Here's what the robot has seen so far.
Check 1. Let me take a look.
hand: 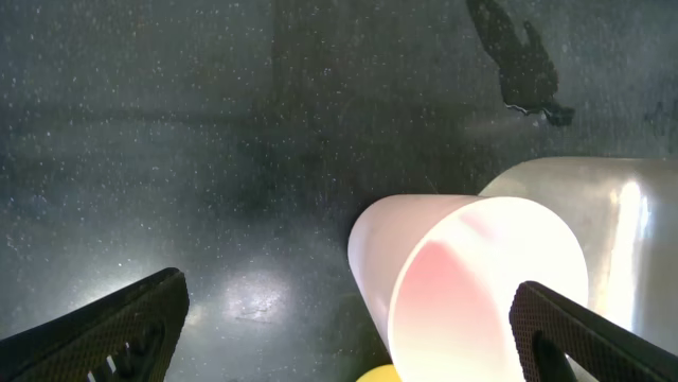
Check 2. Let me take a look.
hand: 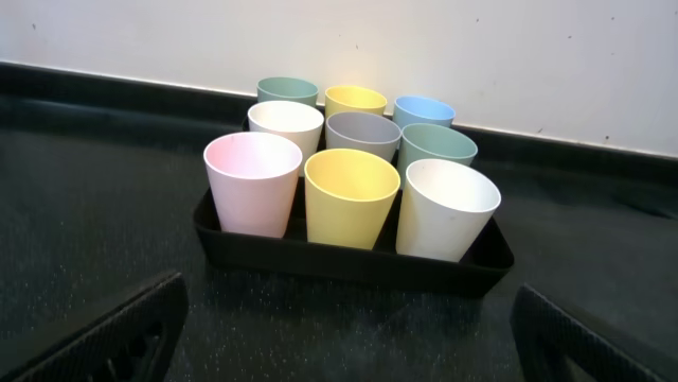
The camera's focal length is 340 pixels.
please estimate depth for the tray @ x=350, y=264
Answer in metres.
0.280 meters

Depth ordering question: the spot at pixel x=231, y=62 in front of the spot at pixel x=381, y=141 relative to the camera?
No

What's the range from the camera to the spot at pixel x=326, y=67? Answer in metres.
0.487 meters

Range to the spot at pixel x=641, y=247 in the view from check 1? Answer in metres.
0.257 meters

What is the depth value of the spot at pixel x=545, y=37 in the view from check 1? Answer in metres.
0.219 meters

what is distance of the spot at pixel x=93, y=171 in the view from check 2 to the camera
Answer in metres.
0.384 meters

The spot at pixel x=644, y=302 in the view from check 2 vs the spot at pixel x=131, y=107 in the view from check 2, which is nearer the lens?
The spot at pixel x=644, y=302 in the view from check 2

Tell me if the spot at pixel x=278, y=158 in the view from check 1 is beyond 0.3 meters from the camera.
No

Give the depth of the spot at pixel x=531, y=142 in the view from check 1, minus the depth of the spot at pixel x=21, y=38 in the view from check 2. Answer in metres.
-0.265 meters

